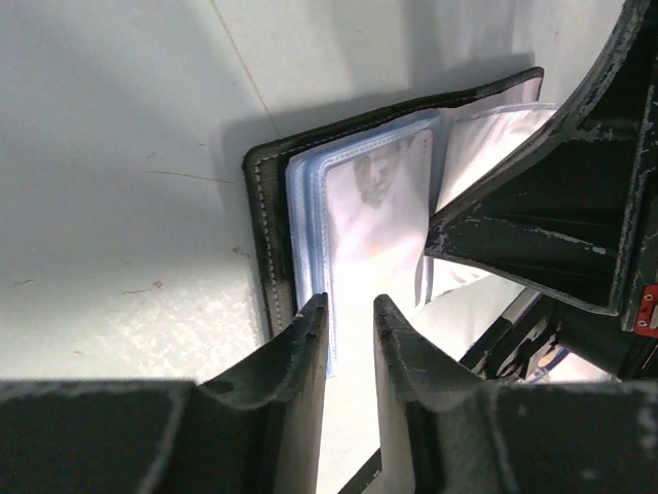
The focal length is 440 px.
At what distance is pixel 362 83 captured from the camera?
14.5cm

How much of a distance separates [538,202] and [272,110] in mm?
97

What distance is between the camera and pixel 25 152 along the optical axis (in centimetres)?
9.7

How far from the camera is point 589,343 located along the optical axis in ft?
1.083

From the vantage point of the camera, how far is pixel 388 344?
0.322 ft

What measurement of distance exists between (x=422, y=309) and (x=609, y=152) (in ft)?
0.370

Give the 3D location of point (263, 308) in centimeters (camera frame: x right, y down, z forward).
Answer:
(-2.3, 2.2, 16.0)

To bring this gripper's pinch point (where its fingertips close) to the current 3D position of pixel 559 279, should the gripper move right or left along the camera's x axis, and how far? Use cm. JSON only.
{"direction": "right", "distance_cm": 7.8}

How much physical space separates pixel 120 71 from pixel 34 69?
0.053 ft

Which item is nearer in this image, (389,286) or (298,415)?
(298,415)

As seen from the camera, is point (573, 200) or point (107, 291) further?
point (573, 200)

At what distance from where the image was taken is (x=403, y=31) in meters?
0.146

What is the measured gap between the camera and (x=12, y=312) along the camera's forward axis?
0.108 metres

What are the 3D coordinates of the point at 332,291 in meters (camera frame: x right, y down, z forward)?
(0.002, 0.017, 0.164)

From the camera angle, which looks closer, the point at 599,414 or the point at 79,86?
the point at 599,414

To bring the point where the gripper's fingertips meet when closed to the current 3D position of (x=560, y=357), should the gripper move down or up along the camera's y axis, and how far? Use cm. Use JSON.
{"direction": "down", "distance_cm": 8.1}

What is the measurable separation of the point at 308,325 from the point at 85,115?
0.229 ft

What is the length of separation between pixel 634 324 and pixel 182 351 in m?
0.144

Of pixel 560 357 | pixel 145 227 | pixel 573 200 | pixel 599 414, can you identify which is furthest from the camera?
pixel 560 357

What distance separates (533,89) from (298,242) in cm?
14.8

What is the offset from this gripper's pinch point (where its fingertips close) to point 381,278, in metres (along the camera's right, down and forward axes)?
(0.015, -0.006, 0.032)

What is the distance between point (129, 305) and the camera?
126mm

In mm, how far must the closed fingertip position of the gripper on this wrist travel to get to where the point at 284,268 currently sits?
26

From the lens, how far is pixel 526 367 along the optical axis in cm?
35.3

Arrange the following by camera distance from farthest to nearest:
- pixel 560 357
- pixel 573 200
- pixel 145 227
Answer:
pixel 560 357 > pixel 573 200 > pixel 145 227

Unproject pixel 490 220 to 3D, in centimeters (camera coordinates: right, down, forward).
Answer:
(6.3, -1.0, 16.7)

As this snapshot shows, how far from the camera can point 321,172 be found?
138mm
